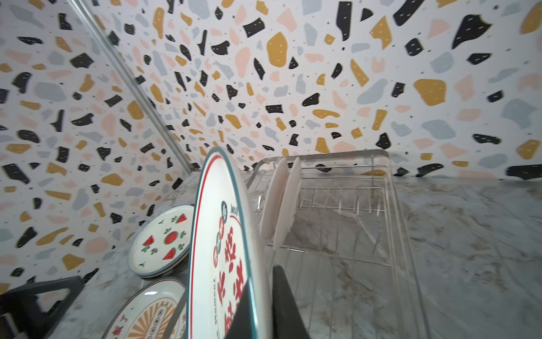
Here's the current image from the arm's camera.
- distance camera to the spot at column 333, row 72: 419 millimeters.
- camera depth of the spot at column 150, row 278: 465 millimeters.
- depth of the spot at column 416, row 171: 468 millimeters.
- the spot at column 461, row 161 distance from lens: 413 millimeters.
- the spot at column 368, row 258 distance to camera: 355 millimeters.
